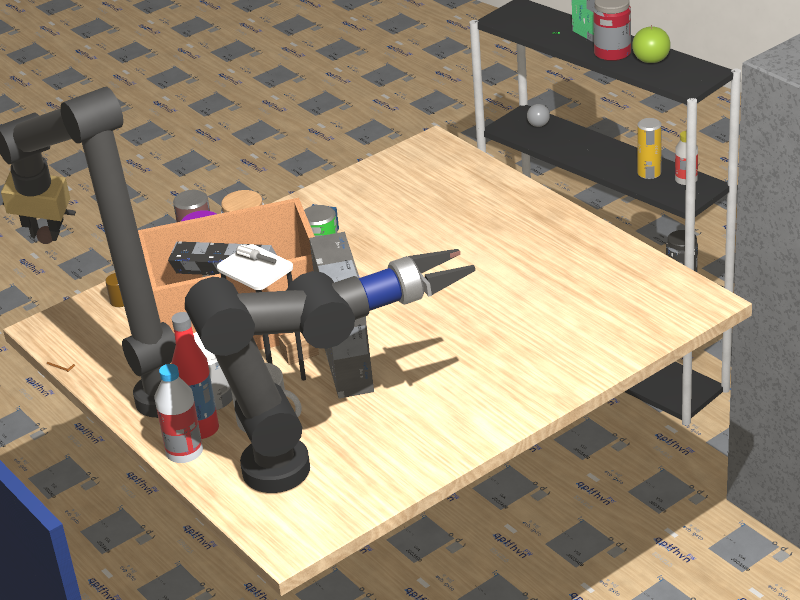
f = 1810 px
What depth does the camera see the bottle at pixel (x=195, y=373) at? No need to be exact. 10 ft
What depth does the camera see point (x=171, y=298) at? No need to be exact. 10 ft
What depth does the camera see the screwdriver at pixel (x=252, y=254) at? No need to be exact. 10 ft
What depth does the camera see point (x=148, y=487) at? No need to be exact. 14 ft
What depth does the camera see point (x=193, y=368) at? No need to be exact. 10 ft
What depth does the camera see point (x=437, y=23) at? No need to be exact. 20 ft
